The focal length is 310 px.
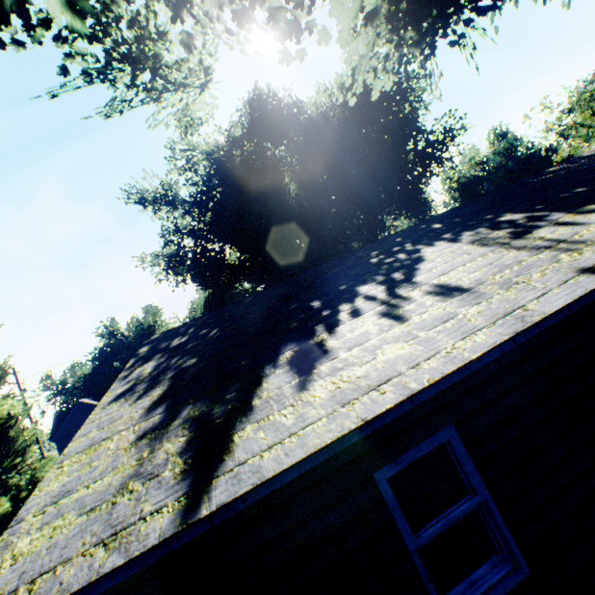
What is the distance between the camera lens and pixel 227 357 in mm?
4042

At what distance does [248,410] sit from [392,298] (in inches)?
89.0

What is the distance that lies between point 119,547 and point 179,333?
18.4 feet

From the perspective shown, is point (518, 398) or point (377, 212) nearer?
point (518, 398)

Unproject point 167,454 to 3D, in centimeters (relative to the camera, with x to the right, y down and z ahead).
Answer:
(-100, 121, 234)

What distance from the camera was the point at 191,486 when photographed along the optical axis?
1899 millimetres

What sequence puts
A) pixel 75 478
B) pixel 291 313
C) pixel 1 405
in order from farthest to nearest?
pixel 1 405 → pixel 291 313 → pixel 75 478

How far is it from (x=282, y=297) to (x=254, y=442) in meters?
4.60

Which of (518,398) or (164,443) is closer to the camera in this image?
(164,443)

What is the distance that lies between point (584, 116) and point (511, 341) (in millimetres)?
67055

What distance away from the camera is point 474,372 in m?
3.54

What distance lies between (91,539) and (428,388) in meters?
2.27

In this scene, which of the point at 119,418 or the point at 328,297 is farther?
the point at 328,297

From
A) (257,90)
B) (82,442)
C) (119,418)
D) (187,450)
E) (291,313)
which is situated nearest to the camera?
(187,450)

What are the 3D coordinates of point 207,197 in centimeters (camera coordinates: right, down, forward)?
(-684, -753, 2328)

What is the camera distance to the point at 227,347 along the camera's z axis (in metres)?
4.51

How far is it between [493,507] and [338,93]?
22341mm

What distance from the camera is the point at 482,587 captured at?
3.12 meters

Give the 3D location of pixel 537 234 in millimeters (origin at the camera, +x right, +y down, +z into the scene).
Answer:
(3228, -844, 4188)

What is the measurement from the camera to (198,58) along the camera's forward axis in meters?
9.92

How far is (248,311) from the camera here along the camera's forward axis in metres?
6.44

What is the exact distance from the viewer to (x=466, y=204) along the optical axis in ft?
32.4

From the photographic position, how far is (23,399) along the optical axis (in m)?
14.4
